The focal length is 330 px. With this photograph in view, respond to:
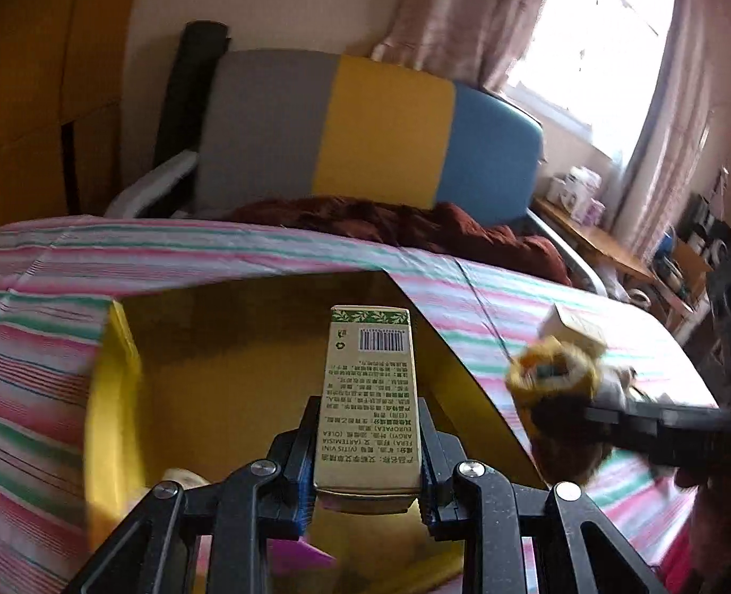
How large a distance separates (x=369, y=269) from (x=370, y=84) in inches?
31.09

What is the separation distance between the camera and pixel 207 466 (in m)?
0.187

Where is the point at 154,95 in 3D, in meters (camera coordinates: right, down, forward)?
(-0.818, -0.812, 0.900)

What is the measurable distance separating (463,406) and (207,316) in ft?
0.799

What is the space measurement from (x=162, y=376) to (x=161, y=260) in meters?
0.195

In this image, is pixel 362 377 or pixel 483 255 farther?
pixel 483 255

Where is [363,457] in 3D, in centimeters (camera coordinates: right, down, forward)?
(-0.1, 4.4, 8.1)

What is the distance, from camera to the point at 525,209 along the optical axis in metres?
1.048

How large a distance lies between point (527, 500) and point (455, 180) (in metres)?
1.033

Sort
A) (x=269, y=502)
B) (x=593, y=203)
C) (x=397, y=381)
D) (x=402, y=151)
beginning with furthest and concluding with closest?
(x=593, y=203)
(x=402, y=151)
(x=397, y=381)
(x=269, y=502)

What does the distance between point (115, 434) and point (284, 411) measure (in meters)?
0.141

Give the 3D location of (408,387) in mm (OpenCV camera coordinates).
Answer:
(13, 28, 98)

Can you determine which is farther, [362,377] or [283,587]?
[283,587]

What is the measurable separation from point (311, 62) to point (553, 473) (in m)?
1.063

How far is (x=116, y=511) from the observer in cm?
12.7

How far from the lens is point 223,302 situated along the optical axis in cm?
28.5

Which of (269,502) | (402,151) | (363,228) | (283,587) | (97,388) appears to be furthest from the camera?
(402,151)

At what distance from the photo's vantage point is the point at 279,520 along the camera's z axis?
0.196ft

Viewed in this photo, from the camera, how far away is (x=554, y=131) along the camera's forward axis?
1.187 metres

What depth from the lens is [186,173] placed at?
793mm

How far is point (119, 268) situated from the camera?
33.1 cm

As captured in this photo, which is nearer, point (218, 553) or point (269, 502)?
point (218, 553)

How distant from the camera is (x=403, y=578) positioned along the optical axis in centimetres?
15.1
